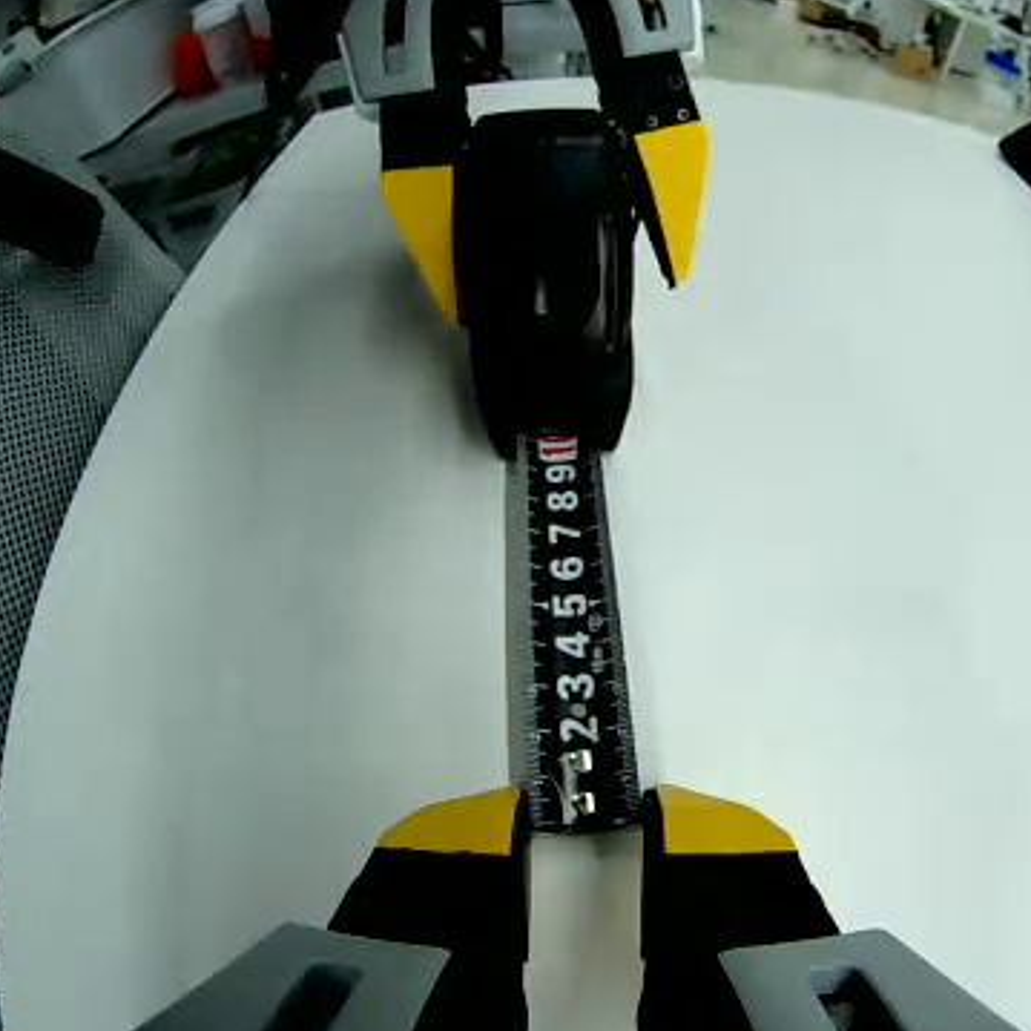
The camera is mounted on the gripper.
Not the length, the width: how wide is the tape measure in inches? Format: JSON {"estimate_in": 0.8}
From the camera, how far is the tape measure in inches? Format: JSON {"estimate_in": 5.1}
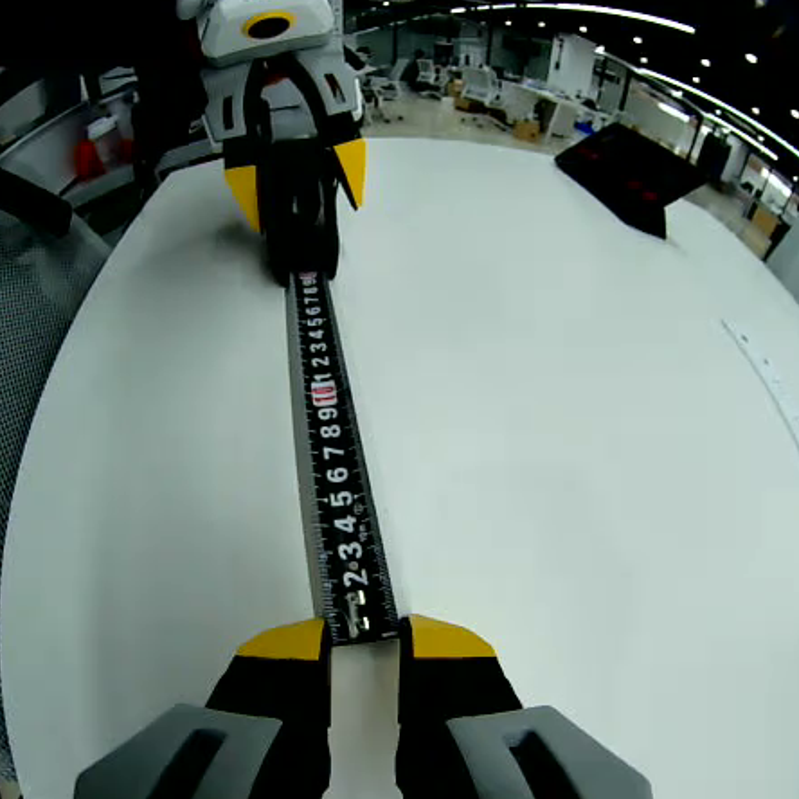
From the camera, how far is the tape measure in inches? Format: JSON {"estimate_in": 4.7}
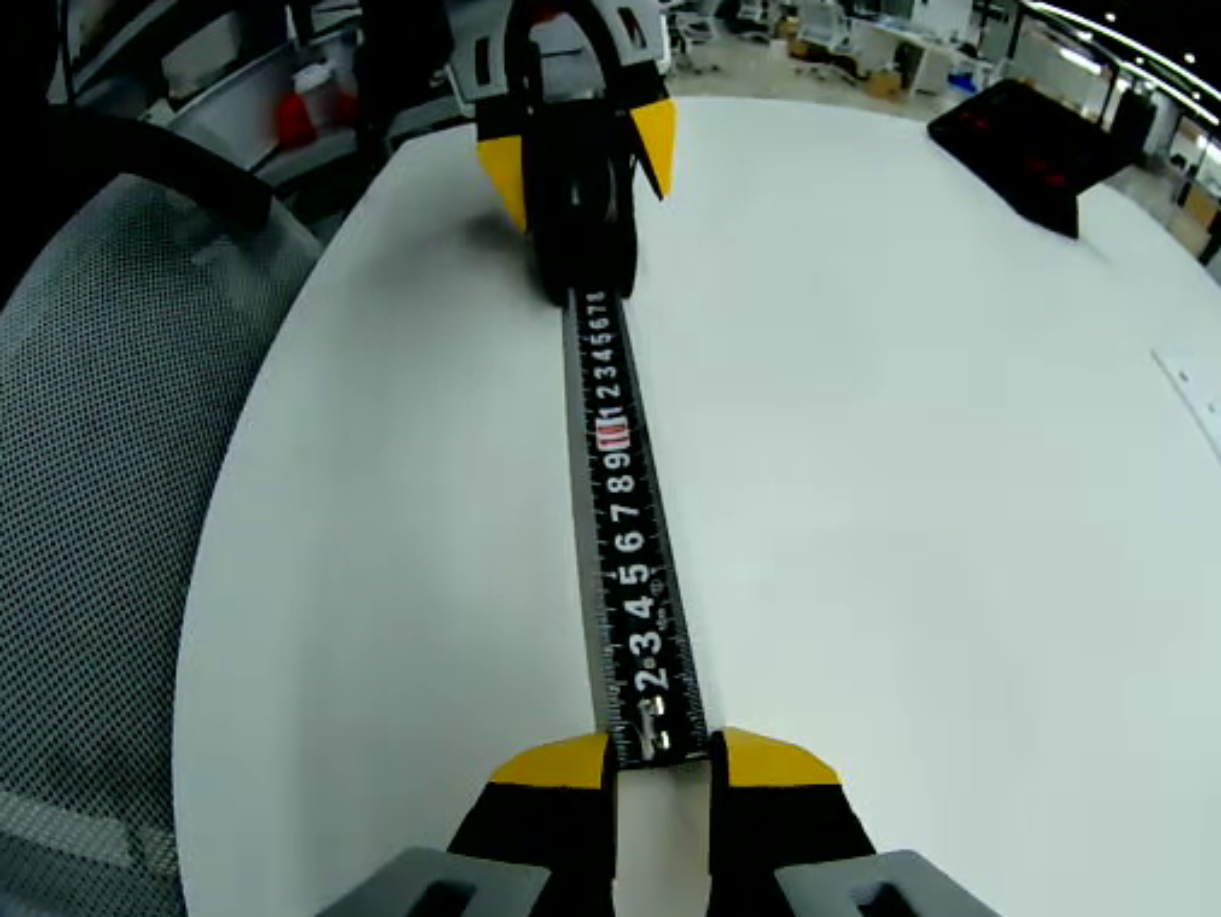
From the camera, how far is the tape measure in inches? Format: JSON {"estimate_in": 4.8}
